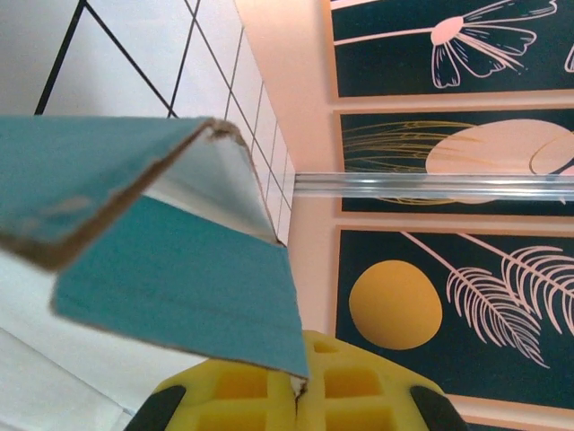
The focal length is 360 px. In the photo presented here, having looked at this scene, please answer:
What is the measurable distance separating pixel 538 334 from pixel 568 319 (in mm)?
63

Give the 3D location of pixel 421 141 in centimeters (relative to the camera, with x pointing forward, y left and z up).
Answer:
(64.4, -24.9, 13.9)

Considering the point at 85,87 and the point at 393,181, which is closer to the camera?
the point at 85,87

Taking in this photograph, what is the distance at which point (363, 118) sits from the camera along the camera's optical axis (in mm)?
600

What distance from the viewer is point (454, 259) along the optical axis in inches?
28.76

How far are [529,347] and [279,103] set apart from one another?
0.637 m

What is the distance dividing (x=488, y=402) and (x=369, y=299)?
0.272m

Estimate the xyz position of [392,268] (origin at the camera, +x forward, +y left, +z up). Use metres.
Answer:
(0.744, -0.224, -0.108)

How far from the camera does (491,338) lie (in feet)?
2.198

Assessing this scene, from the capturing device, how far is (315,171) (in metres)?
0.796

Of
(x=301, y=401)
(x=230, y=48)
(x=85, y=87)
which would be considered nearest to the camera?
(x=301, y=401)

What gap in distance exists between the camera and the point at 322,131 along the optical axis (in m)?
0.647

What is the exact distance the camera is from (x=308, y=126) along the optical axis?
0.636 m

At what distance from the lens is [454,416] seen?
55 mm

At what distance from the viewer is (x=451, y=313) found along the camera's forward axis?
69.6 centimetres

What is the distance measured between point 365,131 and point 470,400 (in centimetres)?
52.5

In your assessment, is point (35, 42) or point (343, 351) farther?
point (35, 42)
